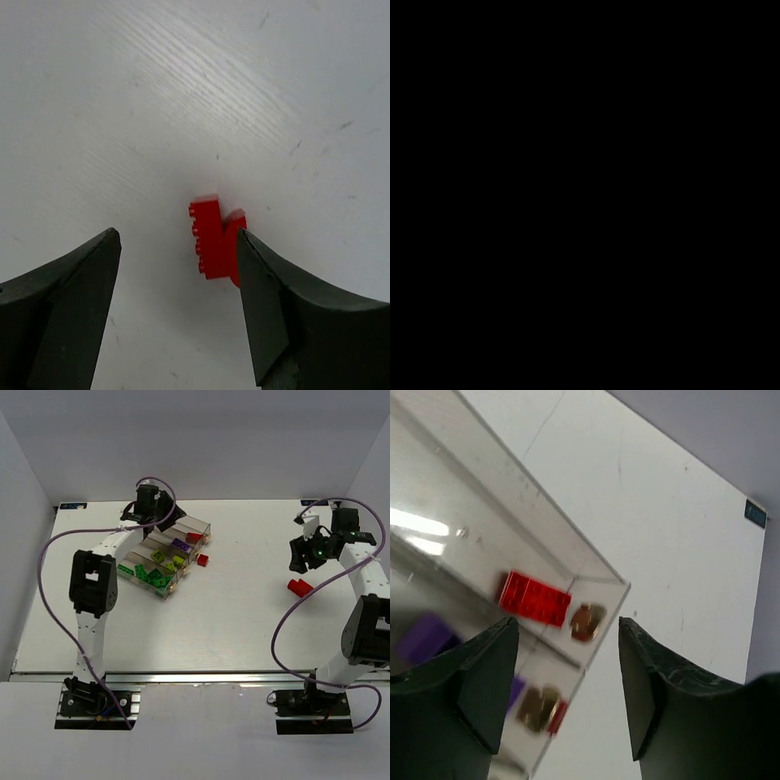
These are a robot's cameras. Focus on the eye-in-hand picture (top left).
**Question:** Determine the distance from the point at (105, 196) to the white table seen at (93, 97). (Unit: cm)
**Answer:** 8.5 centimeters

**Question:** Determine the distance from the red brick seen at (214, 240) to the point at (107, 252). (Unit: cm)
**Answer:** 13.3 centimeters

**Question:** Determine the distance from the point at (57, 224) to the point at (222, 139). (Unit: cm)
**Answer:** 16.8 centimeters

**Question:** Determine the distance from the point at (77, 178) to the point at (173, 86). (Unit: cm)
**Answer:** 11.6 centimeters

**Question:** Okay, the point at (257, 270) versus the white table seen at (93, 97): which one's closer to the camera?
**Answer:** The point at (257, 270)

